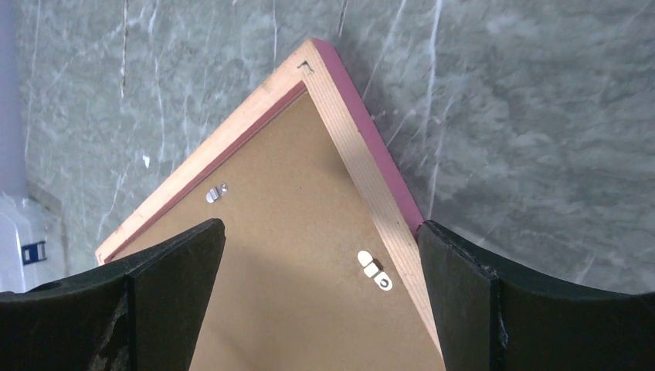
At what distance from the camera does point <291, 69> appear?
0.18 meters, roughly.

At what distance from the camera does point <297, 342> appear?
0.22 meters, roughly.

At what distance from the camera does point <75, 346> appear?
0.06 meters, roughly.

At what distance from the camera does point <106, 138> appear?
0.34 meters, roughly.

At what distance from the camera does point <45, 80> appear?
0.40 meters, roughly.

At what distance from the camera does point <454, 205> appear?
0.16 meters, roughly.

